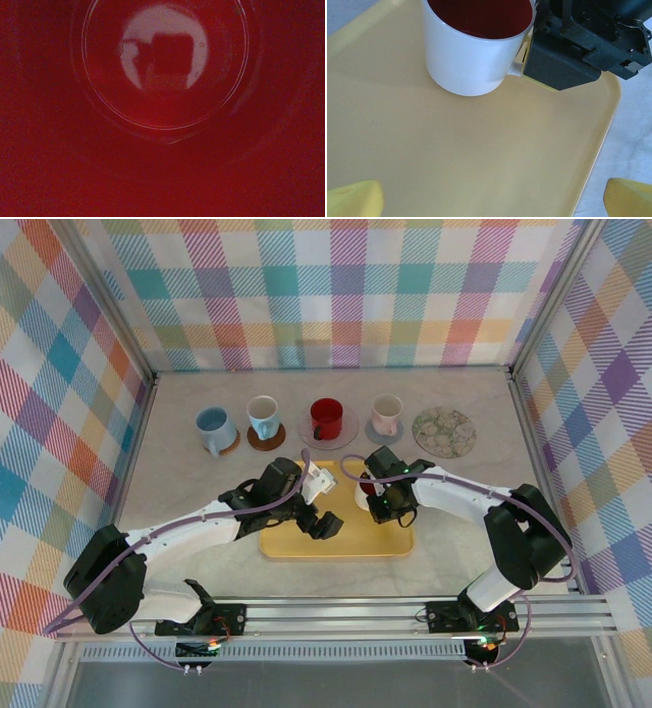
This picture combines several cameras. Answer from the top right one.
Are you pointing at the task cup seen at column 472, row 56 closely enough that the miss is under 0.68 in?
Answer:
No.
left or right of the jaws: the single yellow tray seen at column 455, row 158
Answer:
left
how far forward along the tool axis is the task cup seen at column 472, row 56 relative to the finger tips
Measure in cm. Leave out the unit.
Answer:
8.6
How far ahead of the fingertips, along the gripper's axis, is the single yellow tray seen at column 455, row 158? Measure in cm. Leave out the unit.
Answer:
9.0
